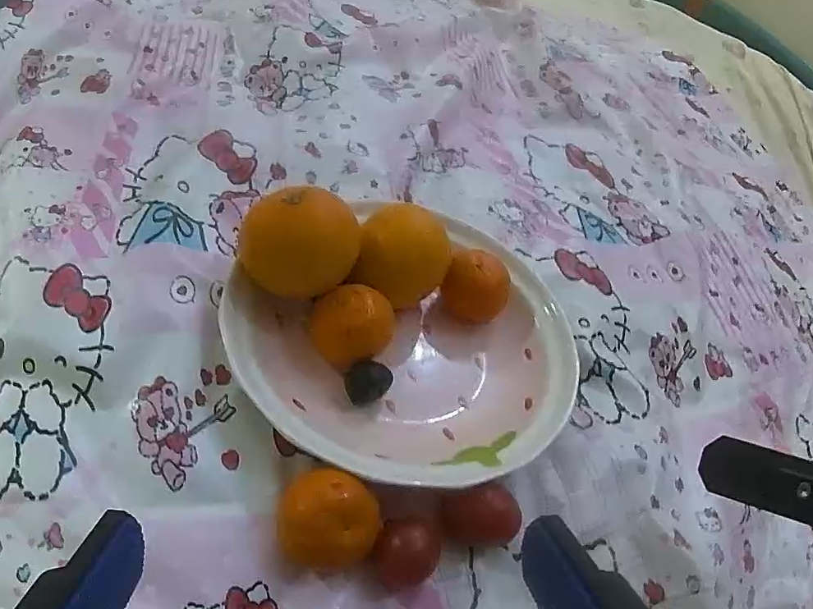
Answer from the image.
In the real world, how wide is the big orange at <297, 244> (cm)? 6.1 cm.
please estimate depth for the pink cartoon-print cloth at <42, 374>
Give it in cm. 22.2 cm.
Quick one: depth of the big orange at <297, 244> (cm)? 23.4 cm.
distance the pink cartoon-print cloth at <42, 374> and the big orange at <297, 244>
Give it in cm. 14.1 cm.
